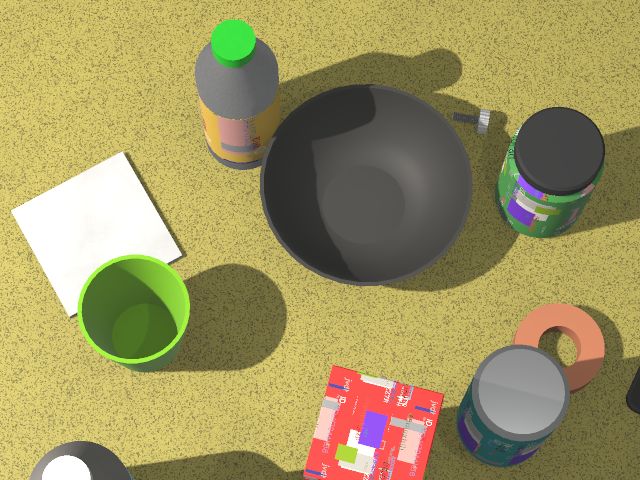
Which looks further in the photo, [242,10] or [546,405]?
[242,10]

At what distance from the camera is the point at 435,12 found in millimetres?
1286

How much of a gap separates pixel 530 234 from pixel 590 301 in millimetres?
68

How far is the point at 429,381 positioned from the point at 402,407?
8.89 inches

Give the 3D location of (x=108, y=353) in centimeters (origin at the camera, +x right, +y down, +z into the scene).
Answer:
(-14.8, 7.9, 112.1)

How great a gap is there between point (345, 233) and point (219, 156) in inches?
4.47

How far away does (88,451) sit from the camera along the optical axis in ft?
3.396

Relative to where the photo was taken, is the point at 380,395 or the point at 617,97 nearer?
the point at 380,395

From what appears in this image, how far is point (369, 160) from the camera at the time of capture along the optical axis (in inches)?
48.98

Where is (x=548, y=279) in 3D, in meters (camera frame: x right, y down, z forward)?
(0.174, 0.030, 1.223)

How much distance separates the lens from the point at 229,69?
1096 millimetres

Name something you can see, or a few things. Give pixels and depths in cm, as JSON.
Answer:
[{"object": "can", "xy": [512, 405], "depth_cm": 107.1}, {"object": "bolt", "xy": [475, 119], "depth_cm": 124.7}]

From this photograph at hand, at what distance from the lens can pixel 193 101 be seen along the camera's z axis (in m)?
1.262

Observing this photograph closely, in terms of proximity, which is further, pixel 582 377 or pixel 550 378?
pixel 582 377

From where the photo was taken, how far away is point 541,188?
113.1cm

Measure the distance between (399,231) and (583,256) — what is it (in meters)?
0.142

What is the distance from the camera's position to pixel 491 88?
1.267 metres

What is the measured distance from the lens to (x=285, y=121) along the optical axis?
1200mm
